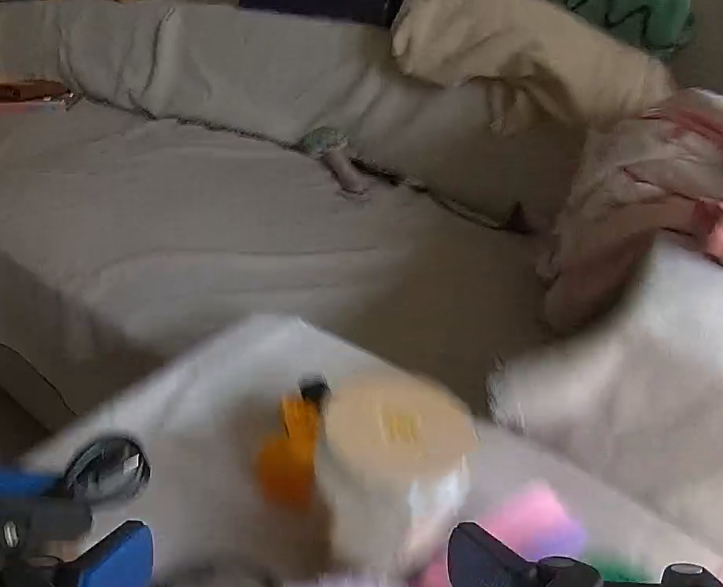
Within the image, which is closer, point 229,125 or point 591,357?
point 591,357

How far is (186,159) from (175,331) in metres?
0.50

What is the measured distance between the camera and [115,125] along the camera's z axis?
117.3 cm

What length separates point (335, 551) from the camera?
0.854 feet

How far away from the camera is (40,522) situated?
179 millimetres

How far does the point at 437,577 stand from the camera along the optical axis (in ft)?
0.81

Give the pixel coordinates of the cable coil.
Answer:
[108,466]

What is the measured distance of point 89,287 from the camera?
653 mm

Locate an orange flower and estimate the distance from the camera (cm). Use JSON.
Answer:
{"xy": [286, 457], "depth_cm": 32.6}

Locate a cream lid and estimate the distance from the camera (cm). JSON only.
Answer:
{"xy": [400, 457], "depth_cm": 24.3}

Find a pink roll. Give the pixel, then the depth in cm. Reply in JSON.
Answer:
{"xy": [524, 521], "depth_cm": 26.2}

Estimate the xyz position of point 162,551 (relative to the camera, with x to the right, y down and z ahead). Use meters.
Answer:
(-0.108, 0.139, 0.285)

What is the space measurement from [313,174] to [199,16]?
549mm

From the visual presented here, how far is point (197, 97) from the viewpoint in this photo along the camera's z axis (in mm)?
1234

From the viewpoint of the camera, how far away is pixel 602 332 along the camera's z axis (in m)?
0.35

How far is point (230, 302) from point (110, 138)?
66.1cm

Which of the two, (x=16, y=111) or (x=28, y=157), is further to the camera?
(x=16, y=111)

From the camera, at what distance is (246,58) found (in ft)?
3.78

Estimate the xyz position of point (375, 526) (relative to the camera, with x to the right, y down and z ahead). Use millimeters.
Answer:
(7, 103, 245)

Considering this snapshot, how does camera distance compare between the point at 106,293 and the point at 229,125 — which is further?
the point at 229,125

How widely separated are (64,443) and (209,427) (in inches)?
3.87

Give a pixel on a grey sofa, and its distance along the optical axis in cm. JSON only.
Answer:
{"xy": [172, 214], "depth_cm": 80.3}
